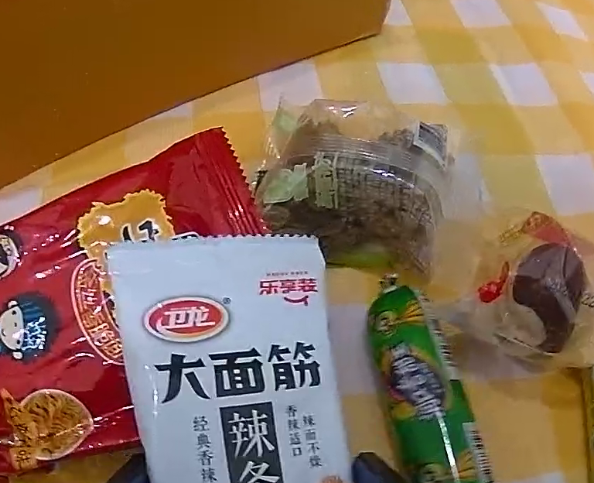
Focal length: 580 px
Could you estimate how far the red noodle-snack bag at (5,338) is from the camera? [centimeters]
14.4 cm

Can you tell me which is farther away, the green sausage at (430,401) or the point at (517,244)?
The point at (517,244)

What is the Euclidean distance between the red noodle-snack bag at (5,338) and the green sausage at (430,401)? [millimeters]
118 mm

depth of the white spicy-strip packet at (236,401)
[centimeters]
13.1 cm

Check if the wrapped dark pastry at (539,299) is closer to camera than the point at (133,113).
Yes

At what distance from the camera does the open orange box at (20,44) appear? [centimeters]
16.8 cm

